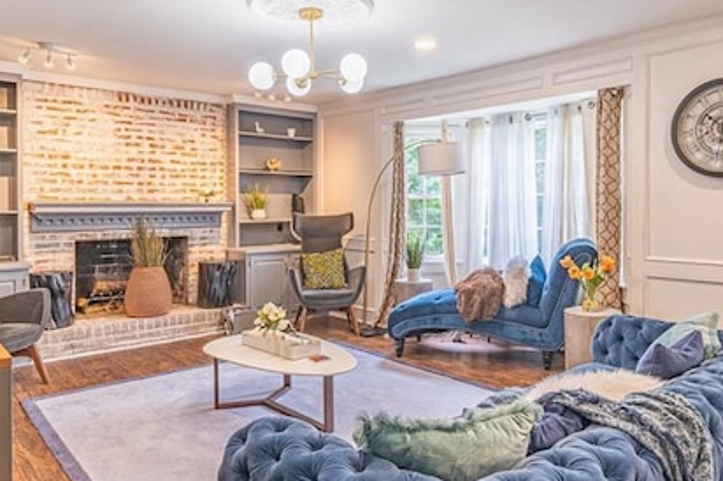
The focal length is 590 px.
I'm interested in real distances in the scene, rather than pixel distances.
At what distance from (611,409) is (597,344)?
1.73 meters

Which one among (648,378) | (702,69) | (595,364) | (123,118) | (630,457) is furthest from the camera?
(123,118)

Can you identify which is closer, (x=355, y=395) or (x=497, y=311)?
(x=355, y=395)

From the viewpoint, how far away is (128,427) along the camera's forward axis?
354 centimetres

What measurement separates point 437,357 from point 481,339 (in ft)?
2.42

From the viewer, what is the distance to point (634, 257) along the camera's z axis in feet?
13.6

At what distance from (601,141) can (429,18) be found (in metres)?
1.62

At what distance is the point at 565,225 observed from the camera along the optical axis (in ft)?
17.6

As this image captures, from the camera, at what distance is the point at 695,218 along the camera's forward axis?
3.77m

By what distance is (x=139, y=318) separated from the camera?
5.74m

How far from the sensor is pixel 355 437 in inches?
53.8

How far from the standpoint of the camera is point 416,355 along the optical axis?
5.14 m

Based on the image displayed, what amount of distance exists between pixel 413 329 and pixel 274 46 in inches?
100

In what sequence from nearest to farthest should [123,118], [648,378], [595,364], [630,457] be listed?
[630,457] < [648,378] < [595,364] < [123,118]

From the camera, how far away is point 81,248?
6.05 m

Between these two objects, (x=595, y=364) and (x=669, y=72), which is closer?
(x=595, y=364)

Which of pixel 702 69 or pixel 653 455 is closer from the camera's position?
pixel 653 455

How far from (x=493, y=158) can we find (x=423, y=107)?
89 cm

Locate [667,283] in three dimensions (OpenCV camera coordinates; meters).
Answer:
(2.12, 0.30, 3.94)

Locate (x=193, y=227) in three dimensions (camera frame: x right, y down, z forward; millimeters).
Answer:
(-1725, -140, 6349)

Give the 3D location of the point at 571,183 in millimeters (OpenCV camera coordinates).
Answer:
(1936, -524, 5314)

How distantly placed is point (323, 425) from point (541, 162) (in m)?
3.45

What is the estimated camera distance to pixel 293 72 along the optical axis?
330 cm
